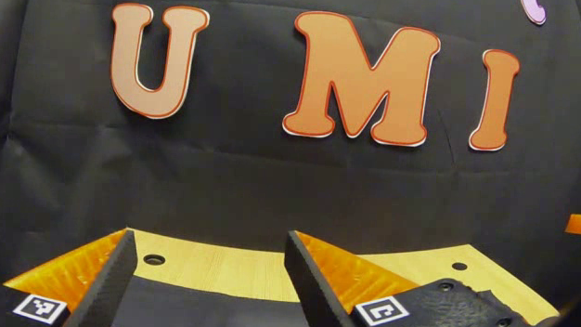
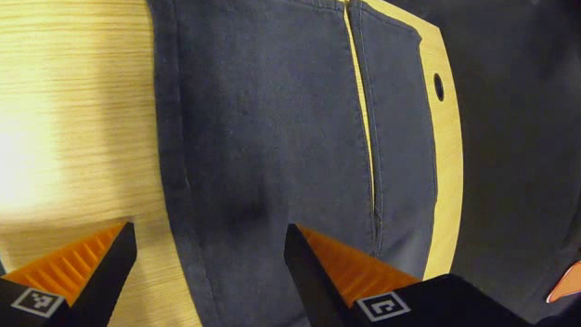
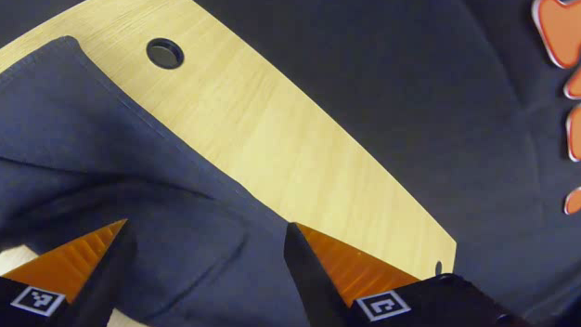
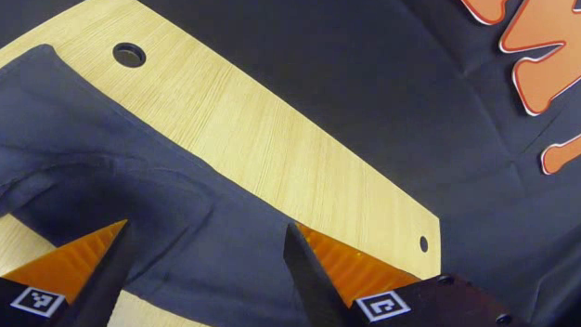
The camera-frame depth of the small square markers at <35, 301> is 55 mm.
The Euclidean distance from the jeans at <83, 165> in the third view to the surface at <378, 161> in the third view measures 603 mm.
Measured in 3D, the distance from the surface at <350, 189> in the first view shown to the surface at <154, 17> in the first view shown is 791 mm.
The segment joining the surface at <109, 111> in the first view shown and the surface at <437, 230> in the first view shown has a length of 1171 mm.
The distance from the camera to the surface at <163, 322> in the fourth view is 276 mm.
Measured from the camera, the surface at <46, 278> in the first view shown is 81 mm away.
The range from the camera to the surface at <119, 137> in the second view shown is 150 mm.
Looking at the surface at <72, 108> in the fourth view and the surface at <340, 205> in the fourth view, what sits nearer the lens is the surface at <72, 108> in the fourth view.
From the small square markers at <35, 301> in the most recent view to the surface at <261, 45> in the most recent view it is 560 mm.
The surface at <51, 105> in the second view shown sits 120 mm from the camera.
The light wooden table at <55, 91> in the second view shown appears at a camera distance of 120 mm.
